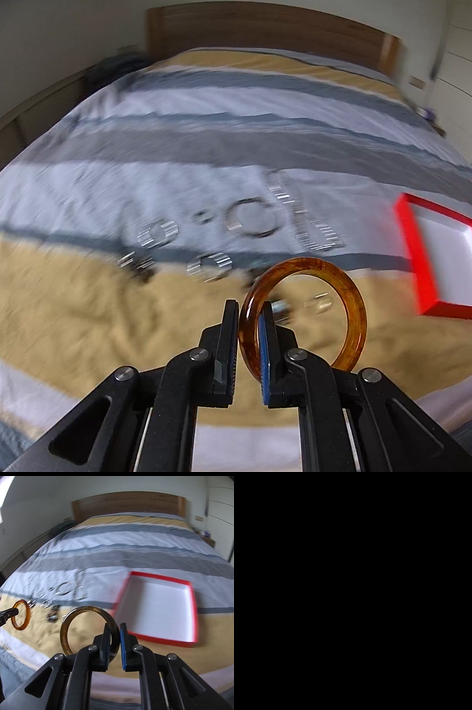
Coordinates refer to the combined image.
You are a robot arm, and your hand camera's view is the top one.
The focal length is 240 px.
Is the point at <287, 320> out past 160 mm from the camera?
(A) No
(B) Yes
B
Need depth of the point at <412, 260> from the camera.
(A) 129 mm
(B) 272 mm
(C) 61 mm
B
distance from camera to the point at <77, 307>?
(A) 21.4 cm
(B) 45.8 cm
A
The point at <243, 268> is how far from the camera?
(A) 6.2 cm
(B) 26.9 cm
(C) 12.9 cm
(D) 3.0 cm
B
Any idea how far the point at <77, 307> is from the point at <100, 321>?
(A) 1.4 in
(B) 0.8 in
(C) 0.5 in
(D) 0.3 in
A
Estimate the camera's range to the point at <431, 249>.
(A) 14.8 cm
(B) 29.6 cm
B
